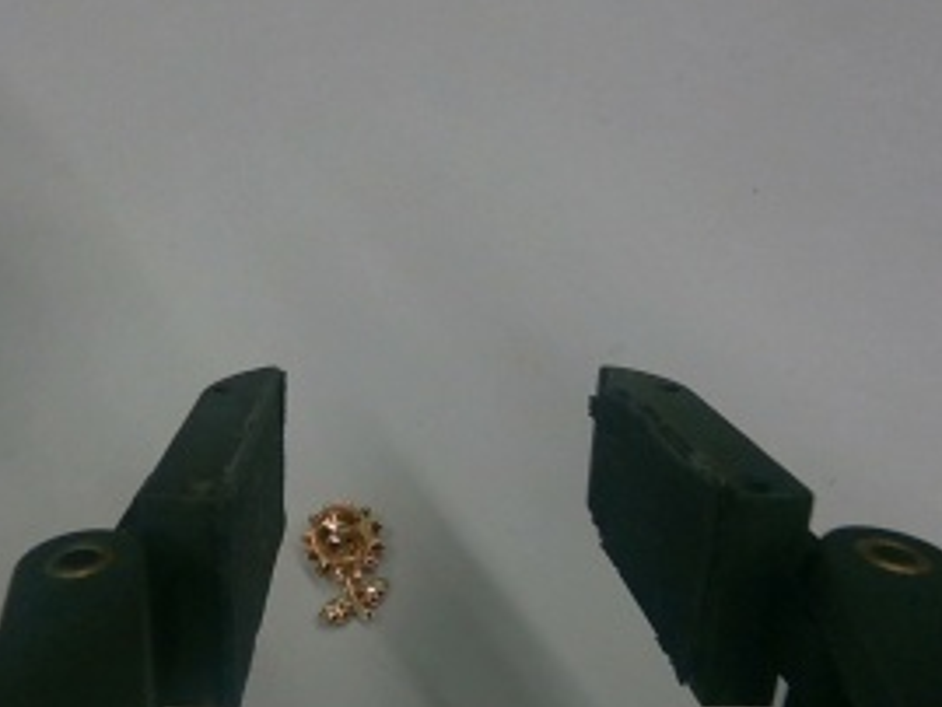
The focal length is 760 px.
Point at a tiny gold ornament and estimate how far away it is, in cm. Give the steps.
Location: (344, 561)
Edge pixels: (335, 504), (360, 616)
Size in the image = sqrt((360 - 335)**2 + (616 - 504)**2) = 115 px
Real size ~ 2.1 cm
Depth = focal length * real size / size in the image = 760 * 2.1 / 115 = 13.9 cm
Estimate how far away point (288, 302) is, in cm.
17.1
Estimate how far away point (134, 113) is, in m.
0.207
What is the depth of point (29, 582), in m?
0.063
